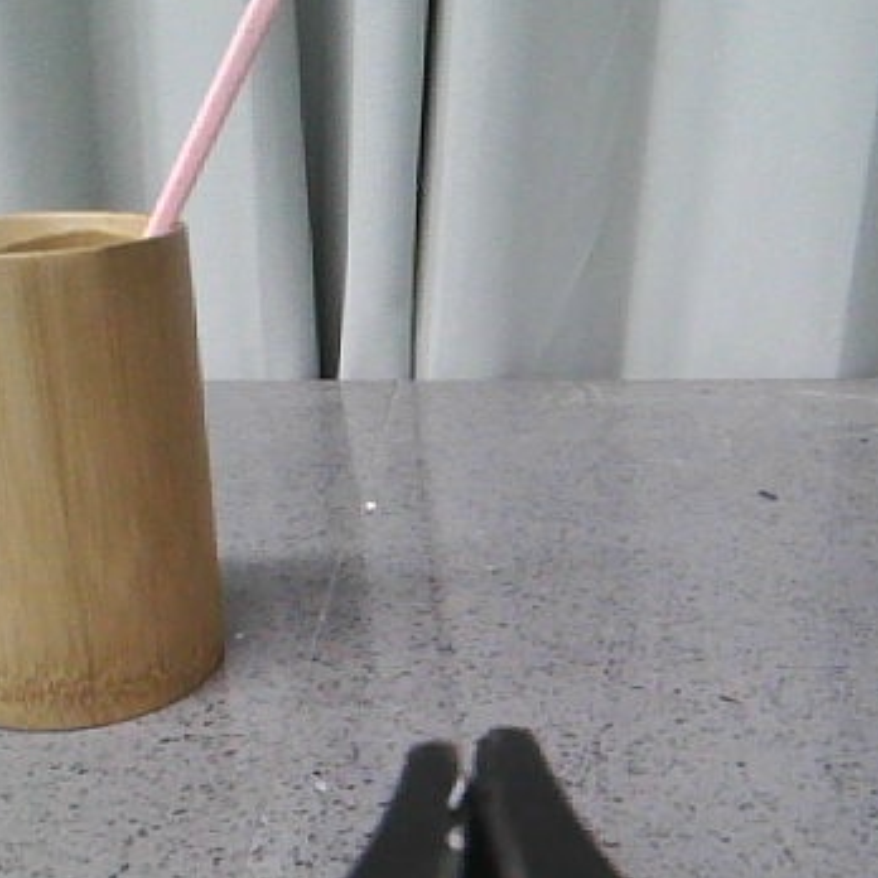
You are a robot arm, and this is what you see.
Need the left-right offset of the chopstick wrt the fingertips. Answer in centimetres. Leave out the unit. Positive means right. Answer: -6.5
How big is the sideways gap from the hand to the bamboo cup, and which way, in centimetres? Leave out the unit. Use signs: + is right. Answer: -10.8
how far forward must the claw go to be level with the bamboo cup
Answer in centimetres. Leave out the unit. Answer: 19.6
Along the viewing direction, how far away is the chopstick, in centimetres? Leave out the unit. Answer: 32.7
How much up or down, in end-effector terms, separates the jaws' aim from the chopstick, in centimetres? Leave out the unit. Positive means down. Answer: -5.9
